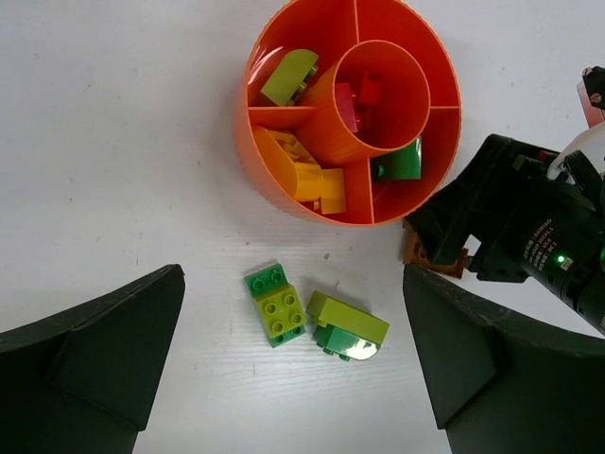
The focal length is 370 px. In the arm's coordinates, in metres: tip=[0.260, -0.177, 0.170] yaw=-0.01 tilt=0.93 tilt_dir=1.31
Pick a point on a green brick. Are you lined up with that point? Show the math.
Green brick: at (337, 340)
Going straight down, the gripper lands at: (235, 253)
Error right in the picture ≈ 0.078 m
Error up in the picture ≈ -0.072 m
Picture right, in the arm's axes = (cos(yaw), sin(yaw)) = (cos(-0.01), sin(-0.01)) = (1.000, -0.010)
Picture up, in the arm's axes = (-sin(yaw), cos(yaw)) = (0.010, 1.000)
Move = error right × picture right + error up × picture up = 0.078 × (1.000, -0.010) + (-0.072) × (0.010, 1.000) = (0.077, -0.073) m
New position = tip + move = (0.260, -0.177) + (0.077, -0.073) = (0.337, -0.250) m
Length of the move = √(0.077² + (-0.073)²) = 0.106 m
Lined up (within 0.02 m)? 0.106 ≥ 0.02, so no
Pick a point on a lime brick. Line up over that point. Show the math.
Lime brick: at (328, 311)
Going straight down, the gripper lands at: (235, 253)
Error right in the picture ≈ 0.070 m
Error up in the picture ≈ -0.047 m
Picture right, in the arm's axes = (cos(yaw), sin(yaw)) = (cos(-0.01), sin(-0.01)) = (1.000, -0.010)
Picture up, in the arm's axes = (-sin(yaw), cos(yaw)) = (0.010, 1.000)
Move = error right × picture right + error up × picture up = 0.070 × (1.000, -0.010) + (-0.047) × (0.010, 1.000) = (0.070, -0.048) m
New position = tip + move = (0.260, -0.177) + (0.070, -0.048) = (0.330, -0.225) m
Length of the move = √(0.070² + (-0.048)²) = 0.085 m
Lined up before moving (within 0.02 m)? 0.085 ≥ 0.02, so no
